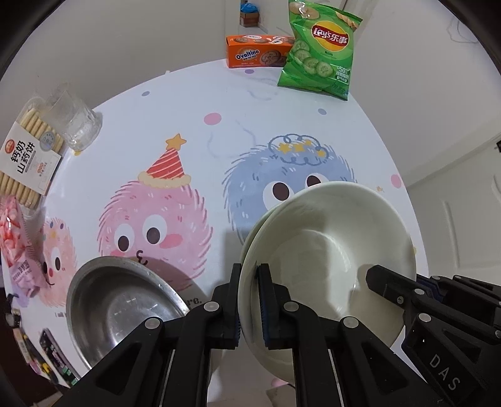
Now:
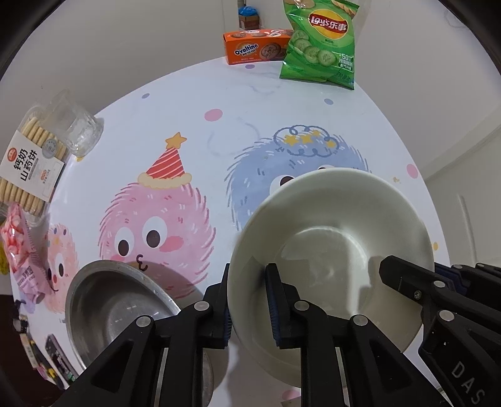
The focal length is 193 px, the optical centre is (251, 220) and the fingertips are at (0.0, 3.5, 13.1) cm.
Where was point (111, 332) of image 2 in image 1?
[110, 324]
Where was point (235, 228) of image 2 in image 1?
[230, 227]
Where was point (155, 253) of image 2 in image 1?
[155, 249]
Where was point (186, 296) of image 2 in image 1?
[185, 290]
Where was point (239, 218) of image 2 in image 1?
[234, 218]
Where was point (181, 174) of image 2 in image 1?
[180, 175]
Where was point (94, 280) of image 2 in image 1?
[96, 275]
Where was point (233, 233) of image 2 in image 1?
[229, 232]
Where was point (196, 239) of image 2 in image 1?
[194, 237]
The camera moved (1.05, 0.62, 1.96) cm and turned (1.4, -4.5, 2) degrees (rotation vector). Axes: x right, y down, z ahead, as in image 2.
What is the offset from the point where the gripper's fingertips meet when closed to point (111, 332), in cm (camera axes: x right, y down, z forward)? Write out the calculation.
Match in image 1: (110, 324)
Lens distortion: too large to triangulate
Estimated depth ≈ 15.6 cm
Right of the camera ≈ -17.0 cm
Down from the camera ≈ 13.5 cm
From the fingertips = (right, down, depth) - fingertips = (-17.0, 13.5, 15.6) - (0.0, 3.5, 13.1) = (-17.0, 10.0, 2.5) cm
Between the fingers? no
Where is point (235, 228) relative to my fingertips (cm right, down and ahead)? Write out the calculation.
Match in image 1: (230, 227)
Lens distortion: small
Without the rotation = (230, 227) rotated by (-1.4, 4.5, -2) degrees = (246, 232)
Disparity in x = 246 - 235 = 11 px
Pixels from centre = 246 - 251 = -5 px
Depth = (focal length · move right - pixels from centre · move ahead) / disparity = (193 · 1.05 - (-5) · 1.96) / 11 = (202.65 - (-9.8)) / 11 = 212.45 / 11 = 19.3 cm
Right of the camera = (x - centre x) · depth / focal length = (235 - 251) · 19.3 / 193 = -1.6 cm
Down from the camera = (y - centre y) · depth / focal length = (228 - 220) · 19.3 / 193 = 0.8 cm
From the fingertips = (right, down, depth) - fingertips = (-1.6, 0.8, 19.3) - (0.0, 3.5, 13.1) = (-1.6, -2.7, 6.2) cm
Between the fingers? no
